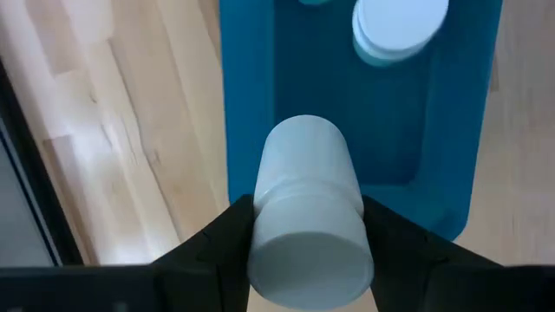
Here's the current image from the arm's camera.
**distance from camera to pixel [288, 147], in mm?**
Estimated at 106 mm.

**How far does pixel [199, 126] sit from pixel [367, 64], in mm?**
Around 140 mm, point to point.

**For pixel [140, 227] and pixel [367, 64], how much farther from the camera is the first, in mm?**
89 mm more distance.

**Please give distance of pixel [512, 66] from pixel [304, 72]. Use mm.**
That's roughly 129 mm.

